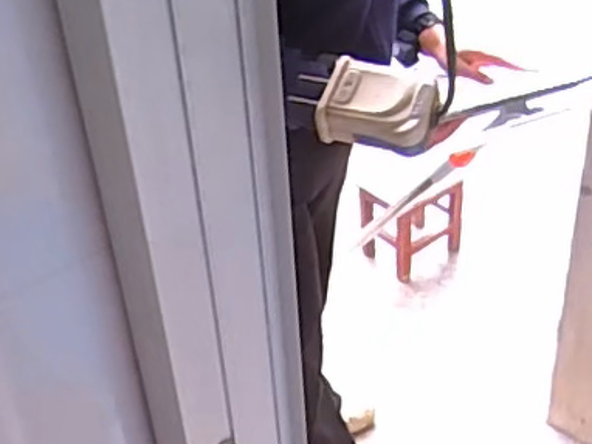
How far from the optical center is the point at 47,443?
4.580ft

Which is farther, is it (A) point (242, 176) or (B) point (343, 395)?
(B) point (343, 395)

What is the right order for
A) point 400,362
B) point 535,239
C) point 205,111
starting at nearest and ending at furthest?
point 205,111, point 400,362, point 535,239

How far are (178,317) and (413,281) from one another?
1958mm

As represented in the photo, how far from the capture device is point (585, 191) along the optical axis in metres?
1.457

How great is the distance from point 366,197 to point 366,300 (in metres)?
0.371

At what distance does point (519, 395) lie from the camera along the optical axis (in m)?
1.831

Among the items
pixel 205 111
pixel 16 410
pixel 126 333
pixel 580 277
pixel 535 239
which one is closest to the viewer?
pixel 205 111

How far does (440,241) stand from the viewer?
2.362 m

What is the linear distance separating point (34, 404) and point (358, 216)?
1132mm

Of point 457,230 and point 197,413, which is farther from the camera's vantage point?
point 457,230

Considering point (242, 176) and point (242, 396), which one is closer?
point (242, 176)

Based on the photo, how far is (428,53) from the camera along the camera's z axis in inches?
52.87

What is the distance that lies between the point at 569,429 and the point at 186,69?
1.583m

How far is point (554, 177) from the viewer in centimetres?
212.4

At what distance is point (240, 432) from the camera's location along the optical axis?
51.6 cm

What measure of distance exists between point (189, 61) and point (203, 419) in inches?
8.12

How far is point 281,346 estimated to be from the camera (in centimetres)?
49.7

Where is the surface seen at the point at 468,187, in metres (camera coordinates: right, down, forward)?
(0.469, -0.095, 2.324)

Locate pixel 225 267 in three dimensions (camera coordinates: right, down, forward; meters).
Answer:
(-0.036, 0.023, 0.442)

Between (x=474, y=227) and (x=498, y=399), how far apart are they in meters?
0.649

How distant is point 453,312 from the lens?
2.198m

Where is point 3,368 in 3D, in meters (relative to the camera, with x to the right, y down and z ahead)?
(-0.450, 0.226, 1.353)
